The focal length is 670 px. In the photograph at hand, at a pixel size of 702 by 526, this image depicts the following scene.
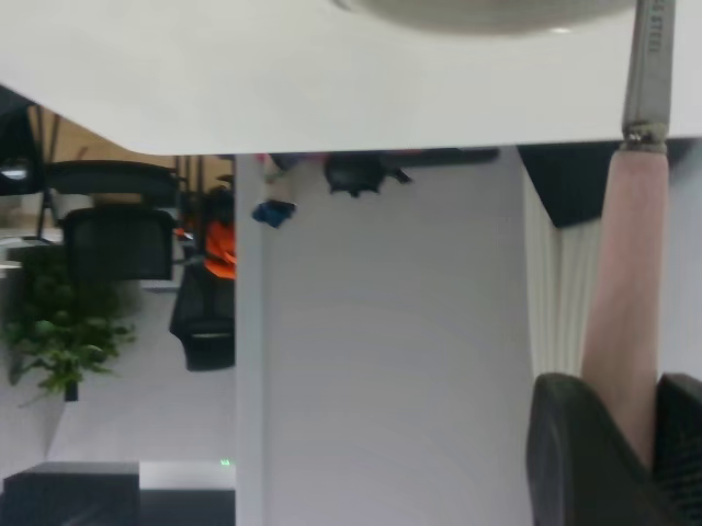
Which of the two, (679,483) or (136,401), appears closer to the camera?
(679,483)

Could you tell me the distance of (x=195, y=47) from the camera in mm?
413

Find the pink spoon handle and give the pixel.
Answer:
(625,285)

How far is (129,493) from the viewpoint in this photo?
12.161 feet

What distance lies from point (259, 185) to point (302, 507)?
0.71m

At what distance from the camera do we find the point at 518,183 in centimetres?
140.6

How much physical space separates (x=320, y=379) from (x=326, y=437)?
0.406ft

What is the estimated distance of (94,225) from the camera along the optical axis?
107.44 inches

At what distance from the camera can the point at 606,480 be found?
9.0 centimetres

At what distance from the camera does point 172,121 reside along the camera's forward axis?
56.8 cm

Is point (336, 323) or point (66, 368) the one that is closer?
point (336, 323)

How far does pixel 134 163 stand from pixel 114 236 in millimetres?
352

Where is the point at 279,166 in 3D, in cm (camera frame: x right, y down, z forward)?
(-17.6, -23.5, 149.9)

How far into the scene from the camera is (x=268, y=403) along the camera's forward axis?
147.6 centimetres

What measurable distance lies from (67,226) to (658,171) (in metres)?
2.89

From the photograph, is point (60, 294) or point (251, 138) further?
point (60, 294)

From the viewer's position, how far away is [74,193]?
8.284ft

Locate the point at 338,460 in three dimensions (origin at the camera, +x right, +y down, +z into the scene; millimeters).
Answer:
(-42, 406, 1437)
